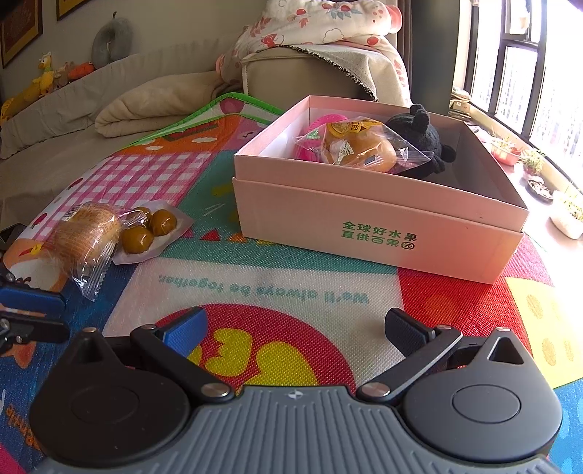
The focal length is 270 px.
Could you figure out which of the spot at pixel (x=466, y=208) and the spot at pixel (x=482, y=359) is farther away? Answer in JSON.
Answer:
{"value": "spot at pixel (x=466, y=208)"}
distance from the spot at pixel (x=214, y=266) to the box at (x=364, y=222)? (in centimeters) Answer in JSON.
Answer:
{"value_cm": 11}
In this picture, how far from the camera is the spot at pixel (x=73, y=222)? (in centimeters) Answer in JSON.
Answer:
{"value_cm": 17}
